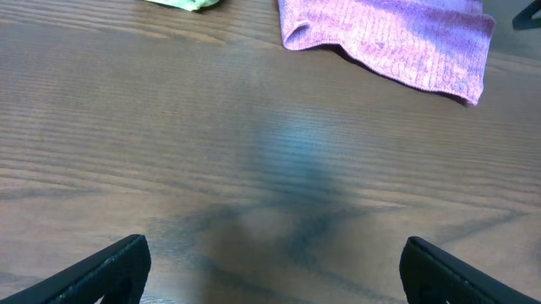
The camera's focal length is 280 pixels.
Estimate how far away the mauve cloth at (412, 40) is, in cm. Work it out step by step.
True size: about 25.5 cm
Endpoints: (279, 15), (487, 54)
Size in the image = sqrt((487 - 279)^2 + (54 - 15)^2) = 212 px
Depth = focal length * true size / size in the image = 280 * 25.5 / 212 = 33.7 cm
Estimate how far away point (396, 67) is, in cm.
31.1
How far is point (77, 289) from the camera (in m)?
0.062
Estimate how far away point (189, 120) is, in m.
0.257
